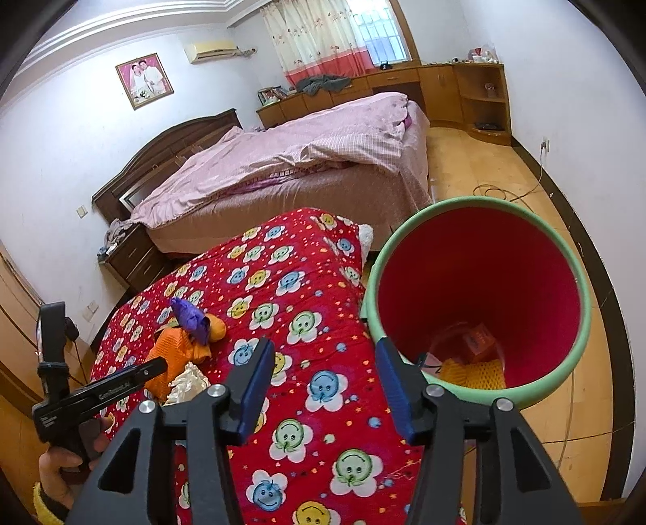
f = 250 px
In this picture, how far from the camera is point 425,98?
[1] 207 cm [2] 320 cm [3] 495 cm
1

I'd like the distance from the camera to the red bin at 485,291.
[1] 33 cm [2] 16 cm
1

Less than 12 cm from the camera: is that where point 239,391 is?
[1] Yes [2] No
1

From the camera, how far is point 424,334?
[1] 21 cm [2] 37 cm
2

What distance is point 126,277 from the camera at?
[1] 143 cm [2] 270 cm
1

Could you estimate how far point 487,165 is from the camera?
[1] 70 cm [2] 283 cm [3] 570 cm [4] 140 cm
4

